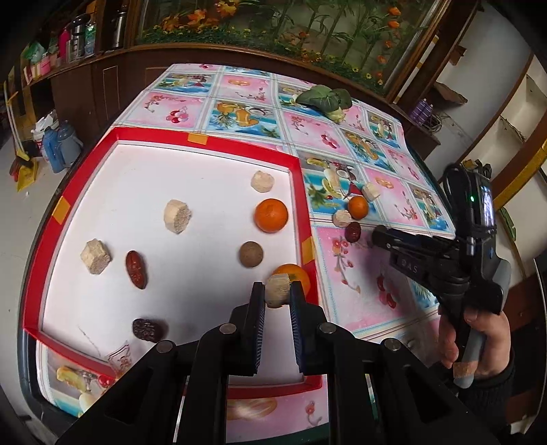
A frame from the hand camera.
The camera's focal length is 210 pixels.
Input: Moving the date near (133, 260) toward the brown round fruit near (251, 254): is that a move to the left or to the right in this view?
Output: Right.
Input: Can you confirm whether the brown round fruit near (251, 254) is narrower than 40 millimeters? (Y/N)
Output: Y.
